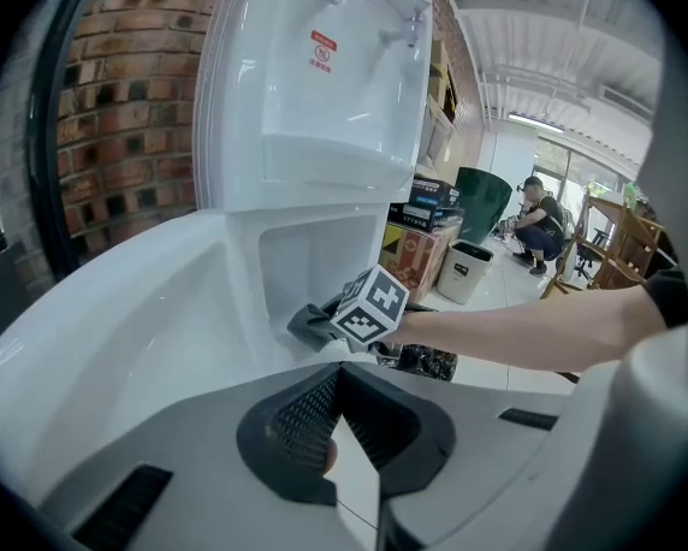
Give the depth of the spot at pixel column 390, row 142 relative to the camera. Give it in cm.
Estimated at 23.6 centimeters.
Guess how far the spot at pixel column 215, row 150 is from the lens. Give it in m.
About 0.099 meters.
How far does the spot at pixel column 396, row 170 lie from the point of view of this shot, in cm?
The spot at pixel column 396, row 170 sits about 20.0 centimeters away.
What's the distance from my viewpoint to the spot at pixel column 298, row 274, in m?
0.432 meters.
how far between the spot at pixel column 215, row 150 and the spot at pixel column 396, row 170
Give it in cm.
About 19.4 centimeters.
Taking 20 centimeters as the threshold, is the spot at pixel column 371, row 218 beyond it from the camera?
Yep
